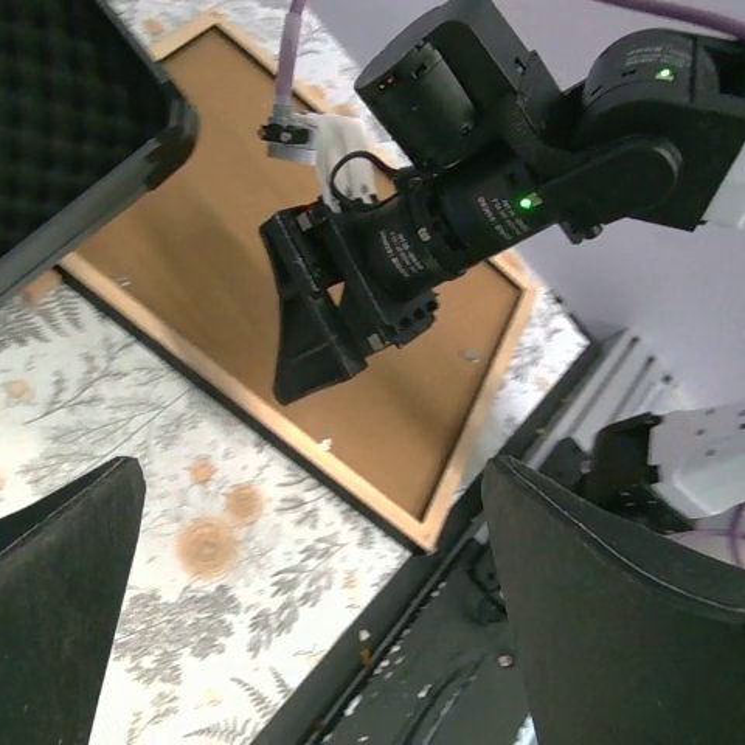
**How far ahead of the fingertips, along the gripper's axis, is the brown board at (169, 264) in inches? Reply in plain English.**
Around 12.5 inches to go.

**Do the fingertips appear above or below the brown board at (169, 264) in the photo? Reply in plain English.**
The fingertips appear below the brown board at (169, 264) in the photo.

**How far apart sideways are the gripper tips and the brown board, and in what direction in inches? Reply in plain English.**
4.7 inches to the left.

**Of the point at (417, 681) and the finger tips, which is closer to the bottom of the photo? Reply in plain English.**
The point at (417, 681) is nearer the bottom of the photo than the finger tips.

